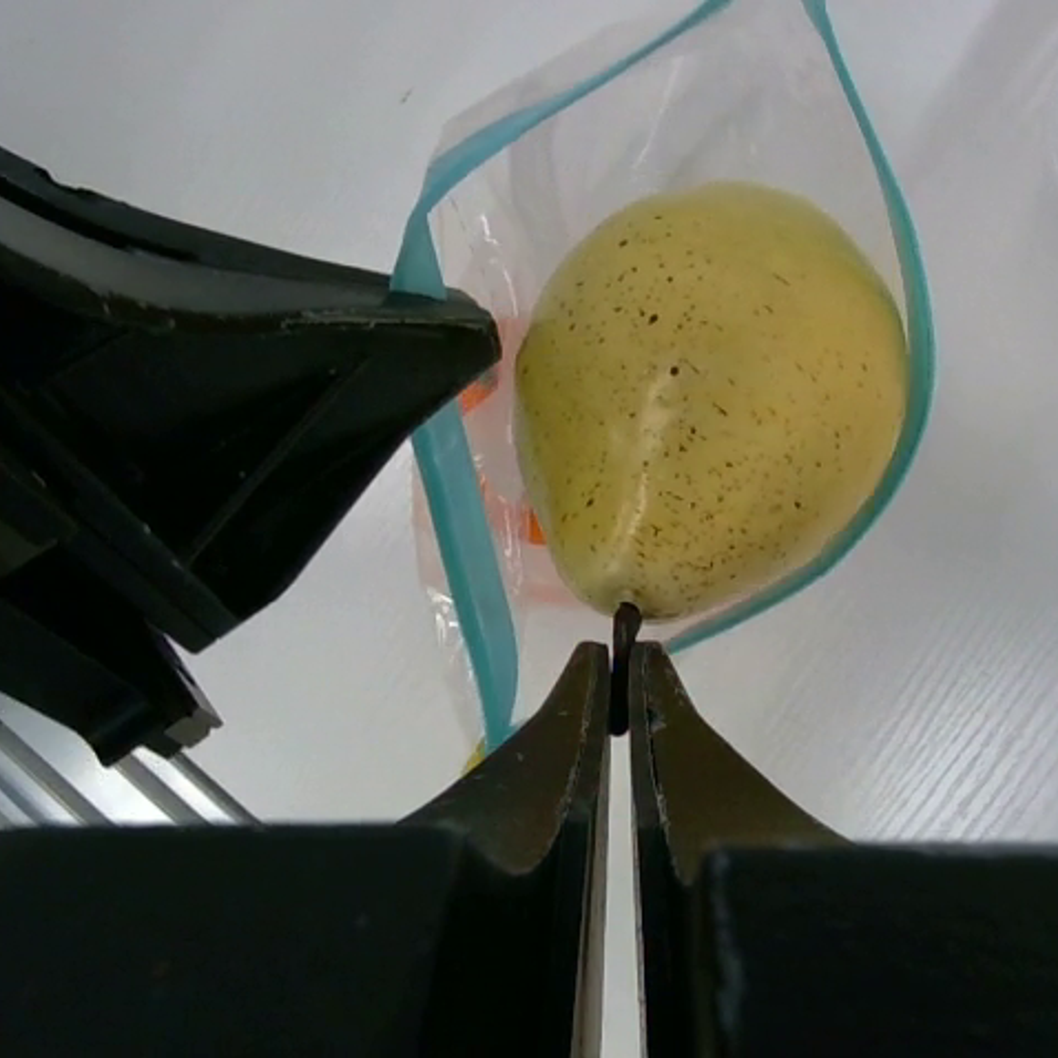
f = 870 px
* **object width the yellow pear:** 2.8 inches
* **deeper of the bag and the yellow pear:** the bag
